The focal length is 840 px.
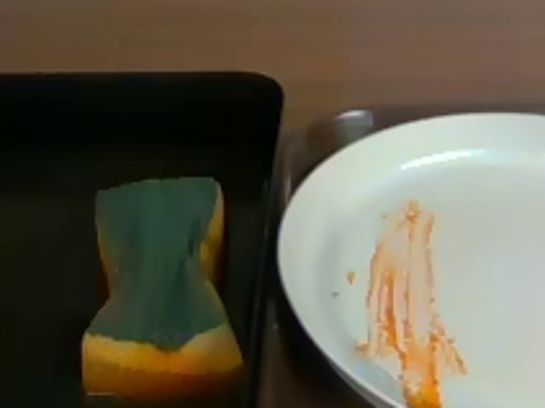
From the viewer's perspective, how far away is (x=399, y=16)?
1.764ft

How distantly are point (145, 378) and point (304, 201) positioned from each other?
105mm

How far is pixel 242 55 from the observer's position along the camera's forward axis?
1.665ft

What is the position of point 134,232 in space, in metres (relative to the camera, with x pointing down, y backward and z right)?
(0.011, -0.326, -0.055)

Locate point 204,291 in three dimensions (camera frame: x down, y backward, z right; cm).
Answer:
(3.1, -30.3, -2.5)

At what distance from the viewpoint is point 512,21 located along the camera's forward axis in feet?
1.72

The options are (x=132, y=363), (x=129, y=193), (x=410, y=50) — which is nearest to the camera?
(x=132, y=363)

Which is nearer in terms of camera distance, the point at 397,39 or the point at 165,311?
the point at 165,311

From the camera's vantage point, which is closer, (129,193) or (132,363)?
(132,363)

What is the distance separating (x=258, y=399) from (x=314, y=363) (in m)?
0.04

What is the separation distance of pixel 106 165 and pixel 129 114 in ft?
0.09

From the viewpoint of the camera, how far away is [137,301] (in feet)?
0.98

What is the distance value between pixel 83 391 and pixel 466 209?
0.593 feet

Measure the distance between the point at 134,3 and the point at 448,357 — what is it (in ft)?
1.21

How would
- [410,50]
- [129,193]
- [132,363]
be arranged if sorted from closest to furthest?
1. [132,363]
2. [129,193]
3. [410,50]

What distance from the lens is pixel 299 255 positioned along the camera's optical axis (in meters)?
0.33

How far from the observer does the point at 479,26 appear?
1.710 ft

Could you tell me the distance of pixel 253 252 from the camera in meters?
0.36

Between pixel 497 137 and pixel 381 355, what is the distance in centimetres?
13.8

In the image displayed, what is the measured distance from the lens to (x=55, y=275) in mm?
354

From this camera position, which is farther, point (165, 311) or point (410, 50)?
point (410, 50)

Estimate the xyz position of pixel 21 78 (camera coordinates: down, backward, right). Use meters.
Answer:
(-0.064, -0.408, -0.127)

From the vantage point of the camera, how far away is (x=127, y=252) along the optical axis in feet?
1.04
